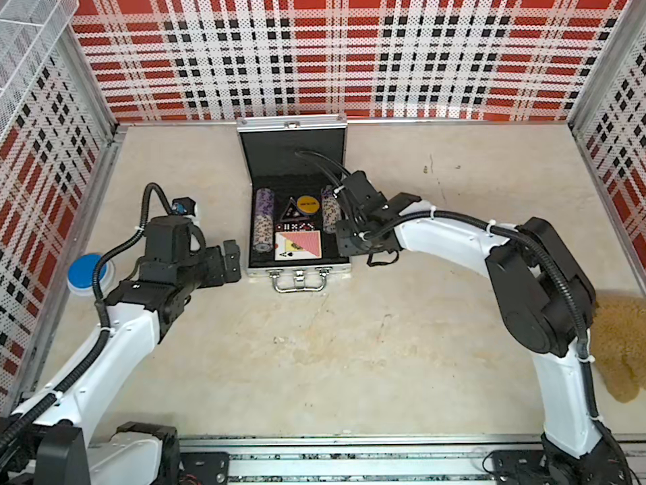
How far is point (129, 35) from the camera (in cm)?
107.2
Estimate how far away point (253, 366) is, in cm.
86.6
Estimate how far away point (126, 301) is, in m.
0.598
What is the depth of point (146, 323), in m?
0.572
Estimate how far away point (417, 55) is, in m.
1.142
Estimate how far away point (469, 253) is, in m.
0.591
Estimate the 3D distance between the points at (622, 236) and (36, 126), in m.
1.243
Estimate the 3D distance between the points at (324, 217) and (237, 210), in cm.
19.0
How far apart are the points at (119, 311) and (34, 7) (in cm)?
64.2
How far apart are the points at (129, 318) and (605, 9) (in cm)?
106.1
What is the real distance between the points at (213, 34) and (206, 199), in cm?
36.4
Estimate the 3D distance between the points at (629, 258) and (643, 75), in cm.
38.3
